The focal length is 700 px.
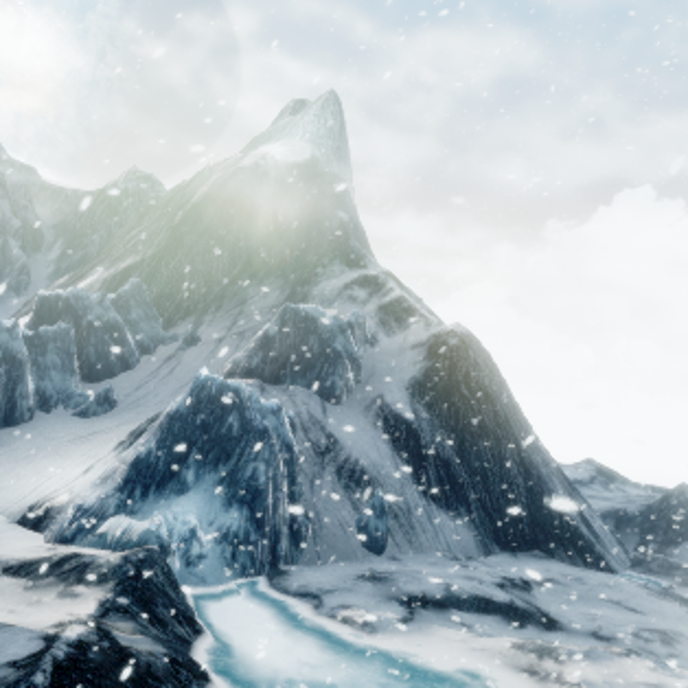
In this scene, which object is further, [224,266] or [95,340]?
[224,266]

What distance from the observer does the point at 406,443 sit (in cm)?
3262

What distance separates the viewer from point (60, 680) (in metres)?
11.3

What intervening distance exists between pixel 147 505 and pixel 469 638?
11028 millimetres

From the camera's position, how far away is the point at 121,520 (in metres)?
21.7

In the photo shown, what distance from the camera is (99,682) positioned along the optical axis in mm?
11954

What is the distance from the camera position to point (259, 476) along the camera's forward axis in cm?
2539

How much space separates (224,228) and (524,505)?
2872cm

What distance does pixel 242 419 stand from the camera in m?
27.6

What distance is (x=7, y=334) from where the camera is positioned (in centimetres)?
3429

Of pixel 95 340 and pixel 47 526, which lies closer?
pixel 47 526

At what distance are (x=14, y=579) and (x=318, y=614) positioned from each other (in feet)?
24.6

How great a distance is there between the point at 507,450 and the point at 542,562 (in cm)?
561

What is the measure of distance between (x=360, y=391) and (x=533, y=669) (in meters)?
19.0

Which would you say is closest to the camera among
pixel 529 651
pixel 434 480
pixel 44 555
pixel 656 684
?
pixel 656 684

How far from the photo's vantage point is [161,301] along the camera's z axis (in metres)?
46.4

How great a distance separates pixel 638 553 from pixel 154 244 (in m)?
35.9

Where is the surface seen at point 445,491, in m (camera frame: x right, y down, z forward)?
(4.51, 6.22, 31.73)

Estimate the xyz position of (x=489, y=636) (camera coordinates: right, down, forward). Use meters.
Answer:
(3.85, 7.44, 19.51)

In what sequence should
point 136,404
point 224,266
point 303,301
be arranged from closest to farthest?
point 136,404 < point 303,301 < point 224,266

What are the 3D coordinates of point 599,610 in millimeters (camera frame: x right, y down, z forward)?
(8493, 8597, 24464)

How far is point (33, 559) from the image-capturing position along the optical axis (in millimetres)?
18546

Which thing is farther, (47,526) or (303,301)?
(303,301)
